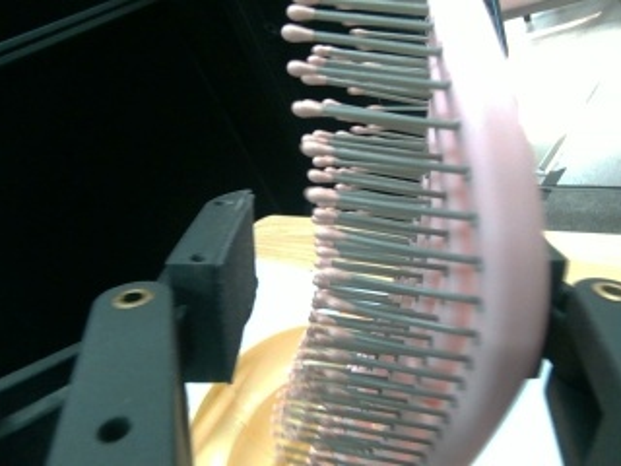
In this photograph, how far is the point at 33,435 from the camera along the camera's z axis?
66 mm

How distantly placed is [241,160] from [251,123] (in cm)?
11.6

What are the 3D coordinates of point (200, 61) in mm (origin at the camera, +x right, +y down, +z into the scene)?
(-295, -463, 1138)

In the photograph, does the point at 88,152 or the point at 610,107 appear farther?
the point at 610,107

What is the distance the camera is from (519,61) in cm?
264.3

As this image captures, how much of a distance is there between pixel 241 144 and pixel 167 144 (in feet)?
0.716

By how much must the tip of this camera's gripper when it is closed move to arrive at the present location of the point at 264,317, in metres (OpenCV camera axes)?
(-0.050, 0.067, 0.255)

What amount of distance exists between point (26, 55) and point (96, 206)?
0.354 meters

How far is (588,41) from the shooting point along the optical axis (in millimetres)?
2438

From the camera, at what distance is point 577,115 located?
1827mm

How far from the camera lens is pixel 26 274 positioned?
0.986m

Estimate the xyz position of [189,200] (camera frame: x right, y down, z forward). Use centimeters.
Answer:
(-33.7, -8.9, 118.1)

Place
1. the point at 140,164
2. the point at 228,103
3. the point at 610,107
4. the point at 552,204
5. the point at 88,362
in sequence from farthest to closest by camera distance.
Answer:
the point at 610,107
the point at 552,204
the point at 228,103
the point at 140,164
the point at 88,362

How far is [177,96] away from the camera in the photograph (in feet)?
3.673

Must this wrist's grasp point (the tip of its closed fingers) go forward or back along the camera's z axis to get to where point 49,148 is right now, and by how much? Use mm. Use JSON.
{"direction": "forward", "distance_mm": 852}

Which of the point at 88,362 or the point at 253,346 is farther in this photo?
the point at 253,346

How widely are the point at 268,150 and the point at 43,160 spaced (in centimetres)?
56.3

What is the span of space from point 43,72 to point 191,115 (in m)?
0.345

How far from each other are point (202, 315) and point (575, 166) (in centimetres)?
179.6

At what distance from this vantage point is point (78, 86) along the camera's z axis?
0.973 metres

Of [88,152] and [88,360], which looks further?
[88,152]

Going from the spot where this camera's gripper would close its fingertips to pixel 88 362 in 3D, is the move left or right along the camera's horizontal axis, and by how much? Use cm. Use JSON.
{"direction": "left", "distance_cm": 4.3}

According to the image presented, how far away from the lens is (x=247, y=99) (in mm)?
1164

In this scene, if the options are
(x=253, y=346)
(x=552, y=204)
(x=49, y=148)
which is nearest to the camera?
(x=253, y=346)

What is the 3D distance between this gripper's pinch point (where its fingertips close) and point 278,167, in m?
1.176

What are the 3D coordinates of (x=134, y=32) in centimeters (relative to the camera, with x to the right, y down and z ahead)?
(-42.8, -49.1, 103.2)

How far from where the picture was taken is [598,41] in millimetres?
2383
